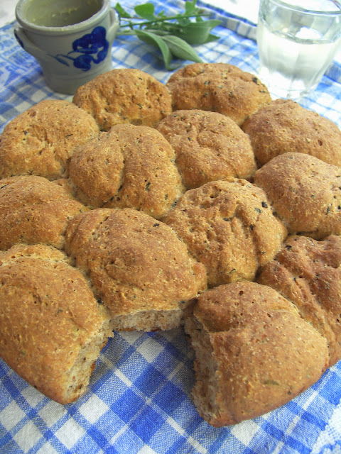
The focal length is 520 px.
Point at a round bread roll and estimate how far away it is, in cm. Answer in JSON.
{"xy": [250, 352], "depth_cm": 25.8}
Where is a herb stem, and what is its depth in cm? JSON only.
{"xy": [156, 20], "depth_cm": 44.5}
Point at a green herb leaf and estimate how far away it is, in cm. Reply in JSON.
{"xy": [198, 31], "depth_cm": 44.5}
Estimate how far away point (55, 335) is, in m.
0.259
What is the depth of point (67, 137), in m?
0.316
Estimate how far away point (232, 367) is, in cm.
25.7
